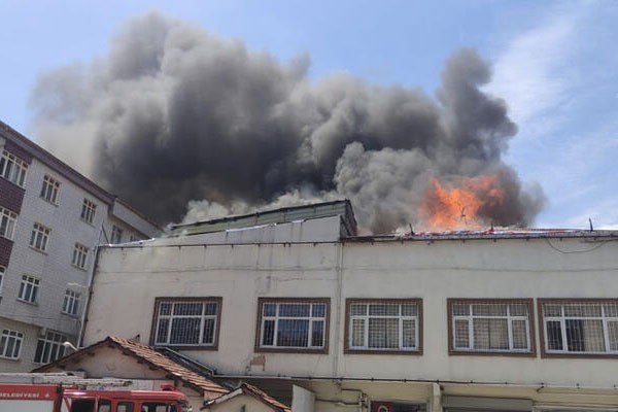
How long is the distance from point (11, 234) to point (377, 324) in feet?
54.8

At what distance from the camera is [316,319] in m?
17.8

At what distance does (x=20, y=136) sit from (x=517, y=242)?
20.4m

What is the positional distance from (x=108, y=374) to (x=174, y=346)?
2.50 meters

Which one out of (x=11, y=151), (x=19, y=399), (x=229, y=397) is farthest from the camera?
(x=11, y=151)

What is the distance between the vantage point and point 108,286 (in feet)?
63.6

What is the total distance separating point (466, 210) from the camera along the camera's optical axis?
111 feet

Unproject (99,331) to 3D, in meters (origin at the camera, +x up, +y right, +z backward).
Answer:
(-3.93, -6.59, -18.86)

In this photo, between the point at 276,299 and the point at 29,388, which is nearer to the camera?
the point at 29,388

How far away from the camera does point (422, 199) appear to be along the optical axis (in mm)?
34688

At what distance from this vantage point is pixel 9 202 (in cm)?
2517

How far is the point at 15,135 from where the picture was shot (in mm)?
25234

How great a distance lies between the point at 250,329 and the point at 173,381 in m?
3.24

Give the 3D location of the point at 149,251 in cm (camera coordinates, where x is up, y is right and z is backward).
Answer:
(-150, -521, -1962)

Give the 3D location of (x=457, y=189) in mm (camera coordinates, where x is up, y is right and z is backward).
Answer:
(1011, 8853, -35688)

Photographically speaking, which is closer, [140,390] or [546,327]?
[140,390]

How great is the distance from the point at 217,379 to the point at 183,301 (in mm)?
2762

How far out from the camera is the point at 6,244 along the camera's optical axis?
984 inches

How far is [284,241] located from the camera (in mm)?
19484

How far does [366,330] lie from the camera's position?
17375mm

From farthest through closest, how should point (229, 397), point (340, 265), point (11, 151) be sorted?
point (11, 151), point (340, 265), point (229, 397)

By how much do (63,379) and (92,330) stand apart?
835 cm
